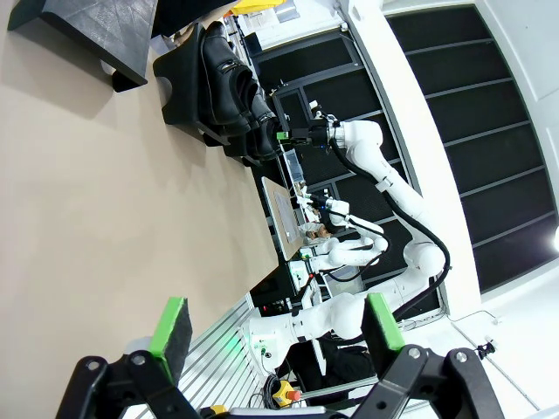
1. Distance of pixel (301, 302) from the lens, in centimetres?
209.3 cm
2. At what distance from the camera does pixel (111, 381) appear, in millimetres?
99 mm
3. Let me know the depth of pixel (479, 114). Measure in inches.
163.1 in
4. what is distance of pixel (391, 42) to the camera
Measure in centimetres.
447.4 cm
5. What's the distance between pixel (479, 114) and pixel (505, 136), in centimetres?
55.3 cm
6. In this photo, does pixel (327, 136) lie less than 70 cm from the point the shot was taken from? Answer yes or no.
No
